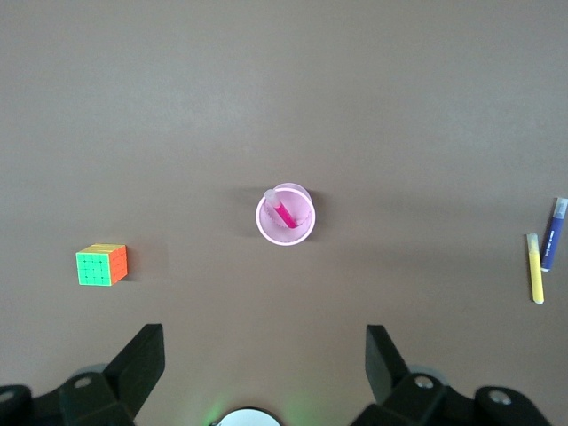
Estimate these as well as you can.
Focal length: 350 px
### Which vertical way does the arm shift, in its camera's picture, to aim straight at the pink cup @ x=264, y=222?
Up

### Forward gap along the approach axis between gripper tips and the pink cup @ x=264, y=222? In cm, please. Round it.
Approx. 40 centimetres

### What's the along-axis gap between the gripper tips and the pink marker @ x=284, y=213? In cm, please. Round it.
Approx. 41 centimetres

